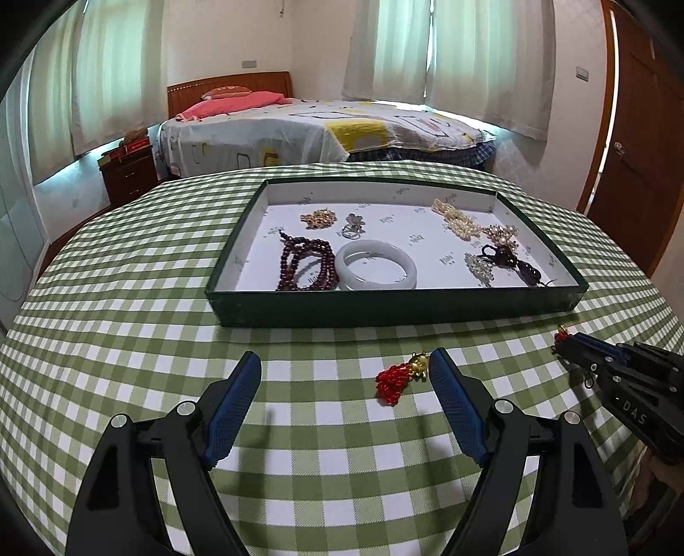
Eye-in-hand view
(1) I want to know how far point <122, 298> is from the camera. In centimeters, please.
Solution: Estimated at 18.7 centimeters.
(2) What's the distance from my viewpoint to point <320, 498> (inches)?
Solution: I'd estimate 3.8 inches.
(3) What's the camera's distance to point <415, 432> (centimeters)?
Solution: Maybe 12.4 centimeters.
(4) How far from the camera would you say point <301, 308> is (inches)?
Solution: Depth: 6.4 inches.
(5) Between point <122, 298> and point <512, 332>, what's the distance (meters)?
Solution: 0.353 meters or so.
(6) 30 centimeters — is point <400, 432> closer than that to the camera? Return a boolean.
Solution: true
